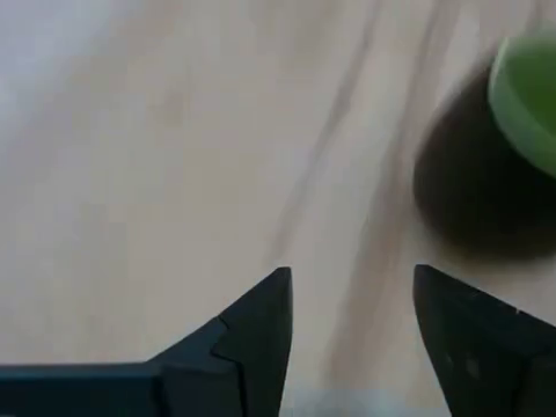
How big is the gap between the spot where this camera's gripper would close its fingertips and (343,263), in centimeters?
10.3

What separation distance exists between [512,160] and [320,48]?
16.4cm

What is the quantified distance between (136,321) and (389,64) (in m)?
0.23

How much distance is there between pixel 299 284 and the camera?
204 mm

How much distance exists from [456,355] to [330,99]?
201 mm

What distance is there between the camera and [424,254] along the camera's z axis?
21.3 centimetres

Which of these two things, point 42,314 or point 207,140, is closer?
point 42,314

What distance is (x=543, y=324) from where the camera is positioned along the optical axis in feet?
0.21

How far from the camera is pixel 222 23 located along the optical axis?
0.26 m

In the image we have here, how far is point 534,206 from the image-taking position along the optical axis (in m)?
0.15

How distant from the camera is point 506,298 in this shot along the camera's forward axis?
20.5 centimetres

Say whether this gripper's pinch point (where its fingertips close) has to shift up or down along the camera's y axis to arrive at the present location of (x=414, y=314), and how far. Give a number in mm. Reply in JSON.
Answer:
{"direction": "down", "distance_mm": 39}

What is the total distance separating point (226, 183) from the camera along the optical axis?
223 millimetres

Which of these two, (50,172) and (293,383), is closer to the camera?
(293,383)

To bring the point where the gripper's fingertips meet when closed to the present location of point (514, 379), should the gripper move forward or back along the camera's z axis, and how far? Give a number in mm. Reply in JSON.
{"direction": "back", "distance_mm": 52}

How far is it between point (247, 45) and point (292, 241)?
0.461 ft

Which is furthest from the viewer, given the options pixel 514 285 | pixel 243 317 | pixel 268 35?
pixel 268 35

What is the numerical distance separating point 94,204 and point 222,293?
8.6 cm

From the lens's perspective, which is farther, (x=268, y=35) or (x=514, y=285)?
(x=268, y=35)

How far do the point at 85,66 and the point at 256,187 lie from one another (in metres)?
0.13

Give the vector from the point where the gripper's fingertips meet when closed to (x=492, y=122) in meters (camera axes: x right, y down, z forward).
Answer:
(0.066, -0.055, 0.036)

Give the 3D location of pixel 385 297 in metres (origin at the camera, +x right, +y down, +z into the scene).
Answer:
(0.060, 0.049, 0.203)

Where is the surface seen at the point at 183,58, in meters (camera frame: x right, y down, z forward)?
(-0.061, -0.098, 0.252)

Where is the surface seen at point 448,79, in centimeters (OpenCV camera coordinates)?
(12.3, -9.3, 25.9)

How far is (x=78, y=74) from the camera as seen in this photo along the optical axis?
0.24 m

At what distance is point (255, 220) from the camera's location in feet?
0.71

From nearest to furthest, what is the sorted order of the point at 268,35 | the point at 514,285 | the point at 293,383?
the point at 293,383 < the point at 514,285 < the point at 268,35
